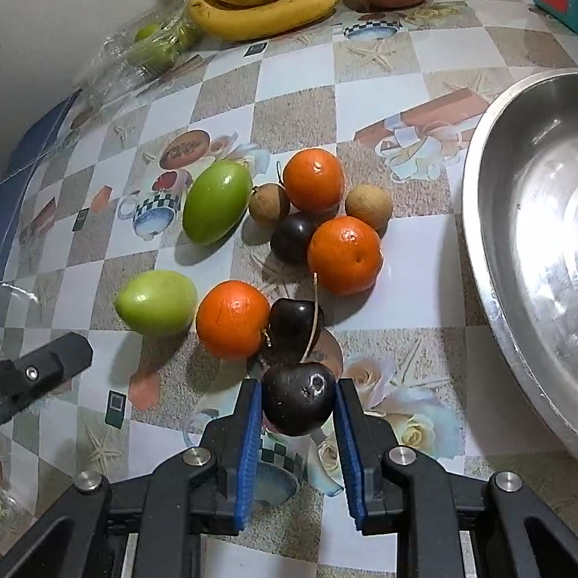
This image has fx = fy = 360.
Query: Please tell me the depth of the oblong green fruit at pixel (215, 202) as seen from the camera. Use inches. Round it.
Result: 8 in
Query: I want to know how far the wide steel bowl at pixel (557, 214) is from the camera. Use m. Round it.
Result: 0.15 m
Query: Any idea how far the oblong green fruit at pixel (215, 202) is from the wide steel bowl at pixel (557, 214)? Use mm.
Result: 193 mm
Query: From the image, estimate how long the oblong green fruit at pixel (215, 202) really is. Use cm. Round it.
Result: 5 cm
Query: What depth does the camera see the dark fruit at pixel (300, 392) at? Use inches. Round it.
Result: 4 in
